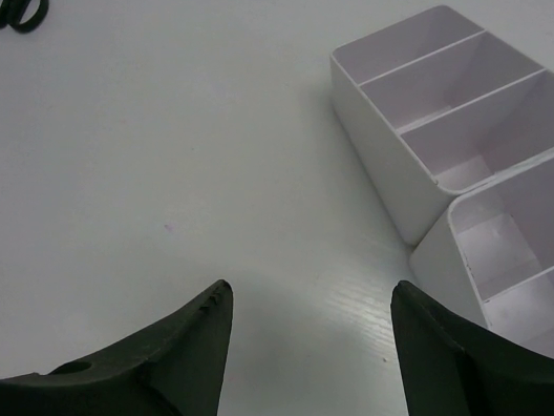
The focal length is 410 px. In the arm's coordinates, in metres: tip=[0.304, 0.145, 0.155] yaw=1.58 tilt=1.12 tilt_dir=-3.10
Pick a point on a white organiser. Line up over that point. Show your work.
White organiser: at (408, 87)
Where the gripper would land: (328, 319)
Gap right in the picture ≈ 0.060 m
Gap up in the picture ≈ 0.149 m
Picture right, in the arm's axes = (cos(yaw), sin(yaw)) = (cos(1.58), sin(1.58)) = (-0.009, 1.000)
Picture up, in the arm's axes = (-sin(yaw), cos(yaw)) = (-1.000, -0.009)
Move = gap right · picture right + gap up · picture up = 0.060 · (-0.009, 1.000) + 0.149 · (-1.000, -0.009) = (-0.150, 0.059) m
New position = tip + move = (0.304, 0.145) + (-0.150, 0.059) = (0.154, 0.204) m
Length of the move = √((-0.150)² + 0.059²) = 0.161 m
Lined up already (within 0.02 m)? 0.161 ≥ 0.02, so no
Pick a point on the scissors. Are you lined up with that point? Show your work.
Scissors: at (14, 2)
Where the gripper would land: (328, 319)
Gap right in the picture ≈ -0.297 m
Gap up in the picture ≈ 0.301 m
Picture right, in the arm's axes = (cos(yaw), sin(yaw)) = (cos(1.58), sin(1.58)) = (-0.009, 1.000)
Picture up, in the arm's axes = (-sin(yaw), cos(yaw)) = (-1.000, -0.009)
Move = gap right · picture right + gap up · picture up = -0.297 · (-0.009, 1.000) + 0.301 · (-1.000, -0.009) = (-0.298, -0.300) m
New position = tip + move = (0.304, 0.145) + (-0.298, -0.300) = (0.006, -0.155) m
Length of the move = √((-0.298)² + (-0.300)²) = 0.423 m
Lined up (within 0.02 m)? 0.423 ≥ 0.02, so no
